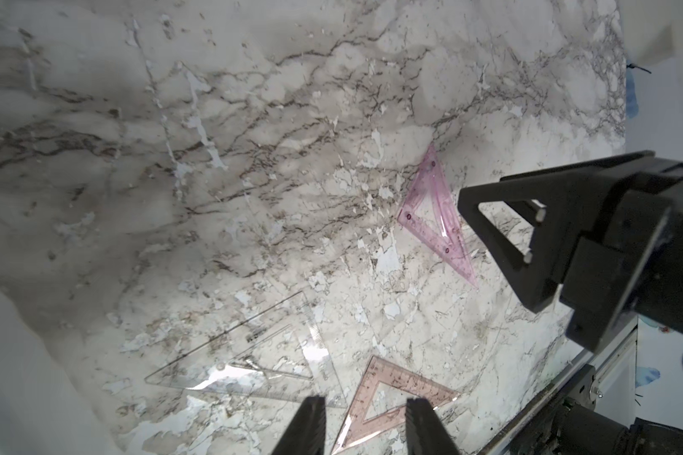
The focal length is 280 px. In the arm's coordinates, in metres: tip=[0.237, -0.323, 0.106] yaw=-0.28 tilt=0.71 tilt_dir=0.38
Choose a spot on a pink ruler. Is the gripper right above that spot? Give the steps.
Pink ruler: pixel (446, 244)
Spot straight below the gripper: (278, 332)
Error right in the image ≈ 0.145 m
Error up in the image ≈ 0.047 m
Image right, in the arm's axes = (cos(yaw), sin(yaw)) = (cos(-0.28), sin(-0.28)) = (0.961, -0.276)
Image up, in the arm's axes = (-sin(yaw), cos(yaw)) = (0.276, 0.961)
Move = error right × image right + error up × image up = 0.145 × (0.961, -0.276) + 0.047 × (0.276, 0.961) = (0.152, 0.005) m
New position = tip + move = (0.237, -0.323) + (0.152, 0.005) = (0.389, -0.318) m
Distance to move = √(0.152² + 0.005²) = 0.152 m
Lined up (within 0.02 m)? 0.152 ≥ 0.02, so no
